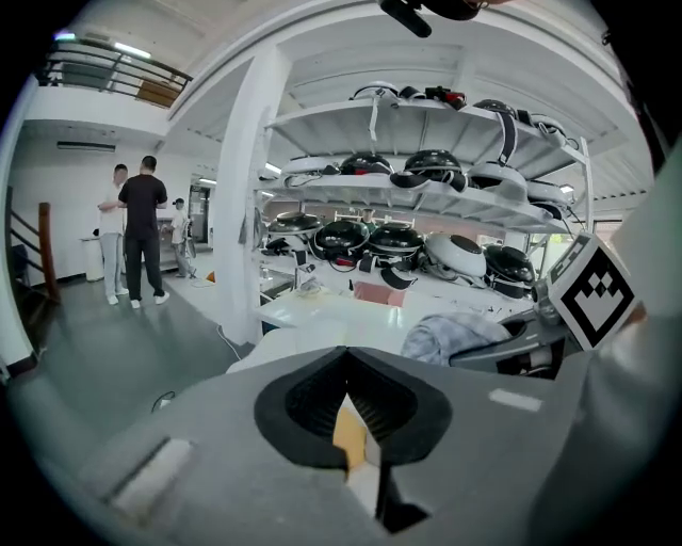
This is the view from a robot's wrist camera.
Which has the larger depth value, the cloth at pixel x=449, y=334 or the spot at x=262, y=144?
=> spot at x=262, y=144
Give the range difference of the spot at x=212, y=289 relative to the white pillar at pixel x=246, y=193. In centimeters, please. No need to be exact. Digits only.
=> 150
What's the straight distance from the cloth at pixel x=449, y=334 over to the white pillar at pixel x=246, y=193 in centimeters? No need to be exact. Digits only.
=> 113
Depth reading at the spot at x=217, y=362 in centimeters? No need to be exact. Digits only.
=> 84
The spot at x=250, y=223 — depth in centimeters? No need to be exact. Digits only.
=> 90
Distance from camera: which is greater, the spot at x=355, y=236 or the spot at x=464, y=360?
=> spot at x=355, y=236
How far away from the viewer does the spot at x=236, y=154 sit in centimeters? No need to be exact. Digits only.
=> 73
Please compute the straight-line distance between the spot at x=464, y=360 and the spot at x=355, y=236. In centimeters, please. No need to be exact. Digits only.
=> 79
